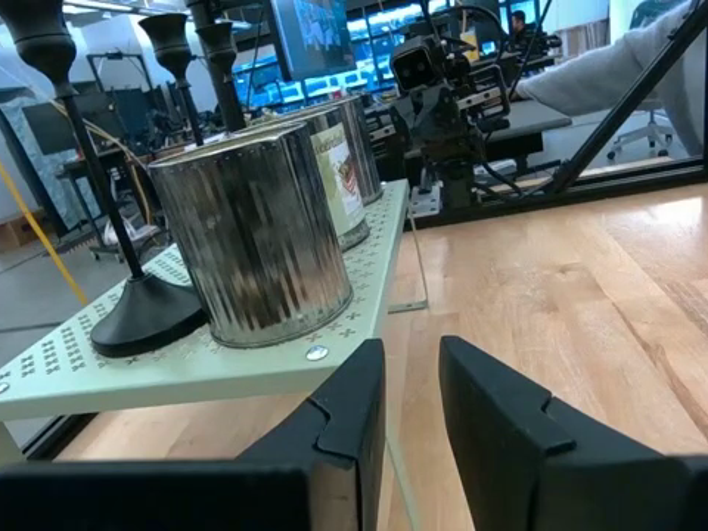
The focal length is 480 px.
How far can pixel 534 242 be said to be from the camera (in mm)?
603

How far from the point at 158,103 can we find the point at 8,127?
1.452m

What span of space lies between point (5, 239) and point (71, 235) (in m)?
0.698

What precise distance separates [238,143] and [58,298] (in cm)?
407.6

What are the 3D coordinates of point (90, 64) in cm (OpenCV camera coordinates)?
(-250.5, -191.5, 456.7)

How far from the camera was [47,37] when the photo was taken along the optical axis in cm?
21.2

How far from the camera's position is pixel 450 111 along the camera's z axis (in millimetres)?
557

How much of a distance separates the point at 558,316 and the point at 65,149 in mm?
4774

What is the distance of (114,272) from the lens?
3.795 m

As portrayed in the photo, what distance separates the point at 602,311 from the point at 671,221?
234 mm

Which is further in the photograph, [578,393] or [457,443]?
[578,393]

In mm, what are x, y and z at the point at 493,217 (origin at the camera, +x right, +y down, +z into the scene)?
(213, -73, 727)

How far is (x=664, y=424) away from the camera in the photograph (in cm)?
29.5

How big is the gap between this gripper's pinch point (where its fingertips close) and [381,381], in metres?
0.027

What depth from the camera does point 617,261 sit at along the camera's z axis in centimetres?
50.6

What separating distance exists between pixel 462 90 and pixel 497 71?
43 millimetres

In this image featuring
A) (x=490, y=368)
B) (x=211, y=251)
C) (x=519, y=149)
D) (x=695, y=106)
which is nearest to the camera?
(x=490, y=368)

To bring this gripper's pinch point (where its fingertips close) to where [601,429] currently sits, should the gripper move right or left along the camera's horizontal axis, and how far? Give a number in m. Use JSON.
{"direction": "right", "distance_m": 0.021}

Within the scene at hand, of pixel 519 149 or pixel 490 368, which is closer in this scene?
pixel 490 368

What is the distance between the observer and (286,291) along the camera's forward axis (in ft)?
0.700

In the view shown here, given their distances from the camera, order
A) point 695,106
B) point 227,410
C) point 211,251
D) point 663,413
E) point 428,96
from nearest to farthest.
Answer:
point 211,251 < point 663,413 < point 227,410 < point 428,96 < point 695,106

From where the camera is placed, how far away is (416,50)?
54.8 centimetres

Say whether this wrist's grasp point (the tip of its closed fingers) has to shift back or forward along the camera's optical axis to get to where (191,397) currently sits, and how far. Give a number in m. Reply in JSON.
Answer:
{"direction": "forward", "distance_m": 0.099}

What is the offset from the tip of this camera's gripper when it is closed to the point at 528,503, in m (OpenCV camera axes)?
(0.011, 0.011, -0.048)

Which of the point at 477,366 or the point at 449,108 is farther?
the point at 449,108

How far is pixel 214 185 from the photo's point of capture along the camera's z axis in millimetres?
193

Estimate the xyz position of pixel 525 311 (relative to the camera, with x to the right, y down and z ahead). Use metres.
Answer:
(0.166, 0.045, 0.457)
